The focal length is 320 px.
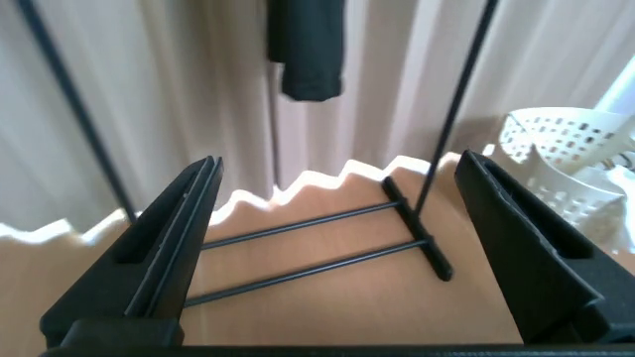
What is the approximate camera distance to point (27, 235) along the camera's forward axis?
983mm

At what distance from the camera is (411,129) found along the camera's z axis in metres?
1.180

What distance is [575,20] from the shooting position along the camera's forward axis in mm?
1006

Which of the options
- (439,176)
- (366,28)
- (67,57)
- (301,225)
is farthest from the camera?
(439,176)

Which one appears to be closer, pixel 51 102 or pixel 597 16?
pixel 51 102

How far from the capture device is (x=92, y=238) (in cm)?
100.6

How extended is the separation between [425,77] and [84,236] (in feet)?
3.867

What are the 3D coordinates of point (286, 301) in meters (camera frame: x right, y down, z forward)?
(-0.078, 0.328, 0.860)

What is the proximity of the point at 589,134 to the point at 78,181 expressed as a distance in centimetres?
150.8

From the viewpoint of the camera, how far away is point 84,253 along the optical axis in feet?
3.191

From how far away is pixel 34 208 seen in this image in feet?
3.017

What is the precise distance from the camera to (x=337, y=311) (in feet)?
2.766

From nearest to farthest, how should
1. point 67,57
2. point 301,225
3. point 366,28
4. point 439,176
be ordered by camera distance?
point 67,57
point 366,28
point 301,225
point 439,176

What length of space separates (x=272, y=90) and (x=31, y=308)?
84.4cm

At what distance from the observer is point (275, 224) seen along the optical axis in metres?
1.048

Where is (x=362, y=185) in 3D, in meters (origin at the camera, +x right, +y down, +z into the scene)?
(0.171, 0.029, 1.191)

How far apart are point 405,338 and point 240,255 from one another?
1.642 ft

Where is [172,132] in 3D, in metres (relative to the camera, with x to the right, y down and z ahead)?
(-0.375, -0.119, 0.851)

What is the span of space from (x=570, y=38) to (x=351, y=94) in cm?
75.0

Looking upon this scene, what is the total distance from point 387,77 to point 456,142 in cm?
47.9

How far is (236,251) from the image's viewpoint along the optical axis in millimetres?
972

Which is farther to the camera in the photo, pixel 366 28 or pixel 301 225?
pixel 301 225
